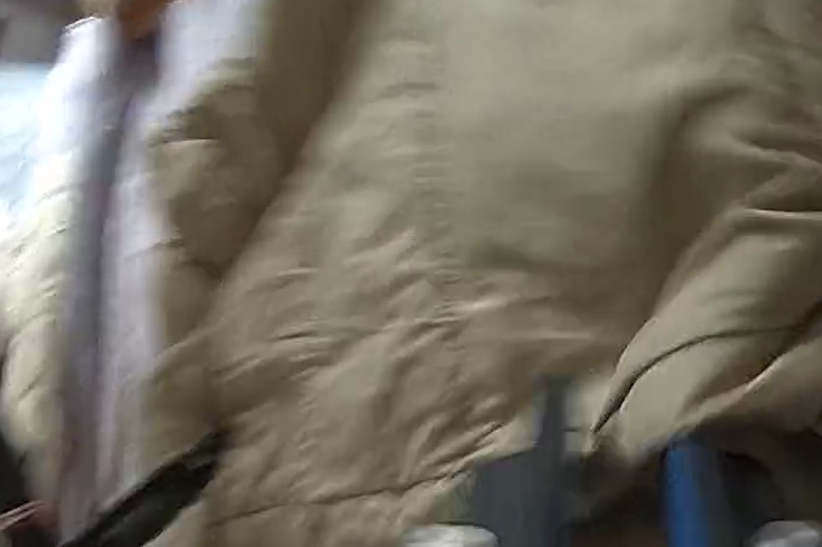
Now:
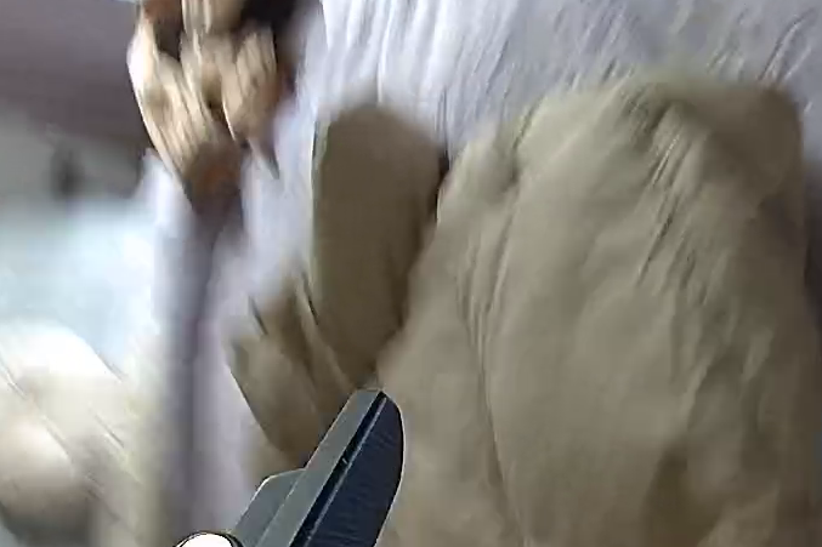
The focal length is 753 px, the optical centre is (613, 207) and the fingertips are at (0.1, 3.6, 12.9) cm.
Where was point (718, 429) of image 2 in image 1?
[739, 85]
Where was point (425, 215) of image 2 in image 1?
out of view
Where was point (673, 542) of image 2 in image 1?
[653, 257]
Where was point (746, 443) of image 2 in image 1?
[774, 102]
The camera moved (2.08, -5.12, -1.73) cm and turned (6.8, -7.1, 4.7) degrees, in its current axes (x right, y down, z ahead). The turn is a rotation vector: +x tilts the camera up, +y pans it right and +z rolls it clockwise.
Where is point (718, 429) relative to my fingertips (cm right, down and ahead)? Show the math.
Same point in image 1: (739, 85)
Lens distortion: small
Corrected for the turn = (739, 85) rotated by (-6.8, 7.1, -4.7) degrees = (828, 159)
Shift in y = 159 - 429 = -270 px
Pixels from centre = 159 - 207 = -48 px
Depth = (focal length * move down - pixels from centre * move ahead) / shift = (753 * (-5.12) - (-48) * (-1.73)) / (-270) = (-3855.36 - 83.04) / (-270) = -3938.4 / (-270) = 14.6 cm
Right of the camera: about 2.1 cm
Down from the camera: about 4.5 cm
From the fingertips = (right, down, depth) - fingertips = (2.1, 4.5, 14.6) - (0.1, 3.6, 12.9) = (2.0, 0.9, 1.7) cm
Would the fingertips close on that exact spot? maybe
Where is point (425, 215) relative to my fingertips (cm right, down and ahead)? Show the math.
Same point in image 1: out of view, so can't triangulate
Depth by eye: about 30.5 cm
Right of the camera: about -7.8 cm
Down from the camera: about 0.3 cm
From the fingertips = (right, down, depth) - fingertips = (-7.8, 0.3, 30.5) - (0.1, 3.6, 12.9) = (-7.9, -3.3, 17.6) cm
Would the fingertips close on that exact spot? no
